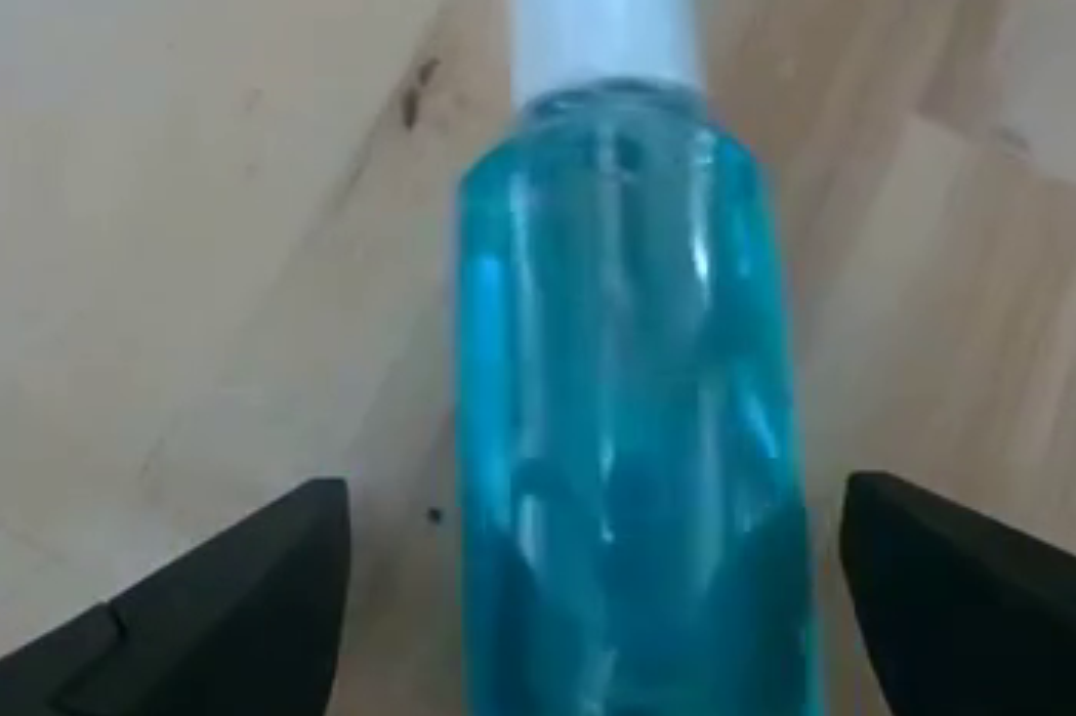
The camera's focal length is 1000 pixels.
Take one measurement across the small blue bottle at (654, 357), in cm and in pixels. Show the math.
Actual size ≈ 3.4 cm
Edges: (458, 373), (786, 347)
Apparent size = sqrt((786 - 458)^2 + (373 - 347)^2) = 329 px
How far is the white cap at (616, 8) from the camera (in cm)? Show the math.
Actual size ≈ 2.1 cm
Edges: (513, 19), (693, 1)
Apparent size = sqrt((693 - 513)^2 + (19 - 1)^2) = 181 px
Depth = focal length * actual size / apparent size = 1000 * 2.1 / 181 = 11.6 cm
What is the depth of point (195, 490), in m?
0.114
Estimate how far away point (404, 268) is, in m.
0.122
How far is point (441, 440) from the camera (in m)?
0.116
